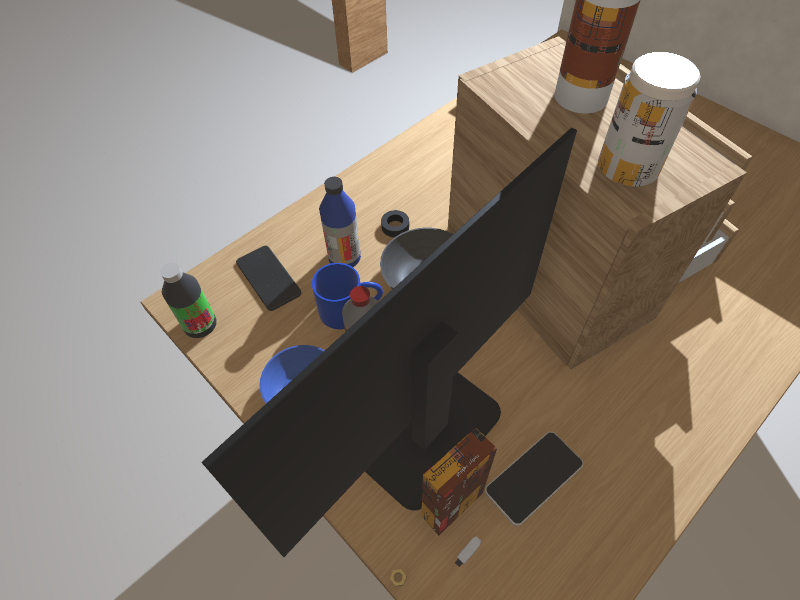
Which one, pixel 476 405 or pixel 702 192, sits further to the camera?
pixel 476 405

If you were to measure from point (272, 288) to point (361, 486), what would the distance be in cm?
40.0

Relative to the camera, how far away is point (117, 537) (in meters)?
1.690

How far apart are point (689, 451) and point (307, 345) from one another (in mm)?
617

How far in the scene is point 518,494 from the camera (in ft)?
2.771

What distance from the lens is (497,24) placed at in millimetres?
3195

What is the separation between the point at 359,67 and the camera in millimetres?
2973

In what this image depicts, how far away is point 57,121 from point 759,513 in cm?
324.8

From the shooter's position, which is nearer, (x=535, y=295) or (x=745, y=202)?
(x=535, y=295)

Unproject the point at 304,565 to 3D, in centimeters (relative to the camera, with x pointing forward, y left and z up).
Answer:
(163.7, 26.8, -74.5)

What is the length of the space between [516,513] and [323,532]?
3.315 feet

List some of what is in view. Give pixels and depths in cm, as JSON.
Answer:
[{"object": "jar", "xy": [648, 118], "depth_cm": 64.6}, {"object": "bottle", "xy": [187, 301], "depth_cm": 93.4}]

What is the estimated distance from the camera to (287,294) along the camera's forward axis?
105.7cm

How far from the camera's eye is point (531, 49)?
0.909 m

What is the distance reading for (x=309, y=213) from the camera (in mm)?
1182

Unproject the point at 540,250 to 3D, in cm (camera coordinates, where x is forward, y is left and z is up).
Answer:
(86.1, -20.7, 7.3)

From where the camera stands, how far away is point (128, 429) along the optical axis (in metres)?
1.880

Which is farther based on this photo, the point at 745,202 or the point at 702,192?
the point at 745,202
